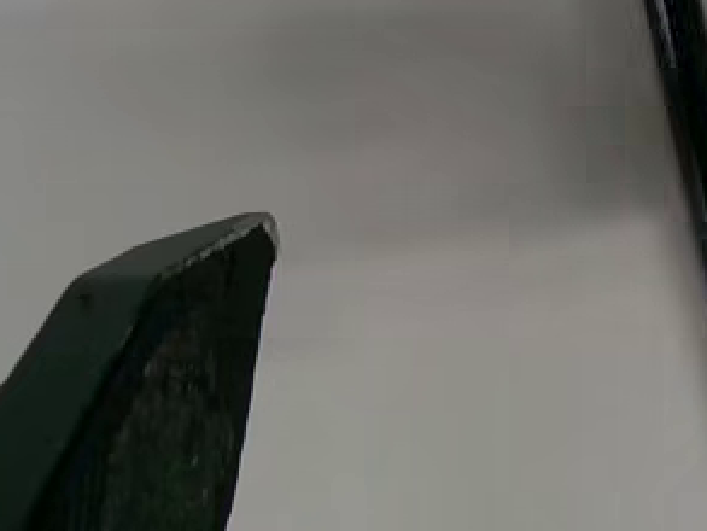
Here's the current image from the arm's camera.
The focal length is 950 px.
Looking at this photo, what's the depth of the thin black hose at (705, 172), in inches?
4.9 inches

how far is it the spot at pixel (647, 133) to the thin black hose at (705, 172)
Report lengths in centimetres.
0.9 centimetres

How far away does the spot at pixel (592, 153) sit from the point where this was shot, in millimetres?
127 millimetres

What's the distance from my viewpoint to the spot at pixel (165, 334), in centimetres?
7.6 centimetres

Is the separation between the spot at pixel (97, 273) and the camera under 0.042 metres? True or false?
False

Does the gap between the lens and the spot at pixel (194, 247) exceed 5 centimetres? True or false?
True

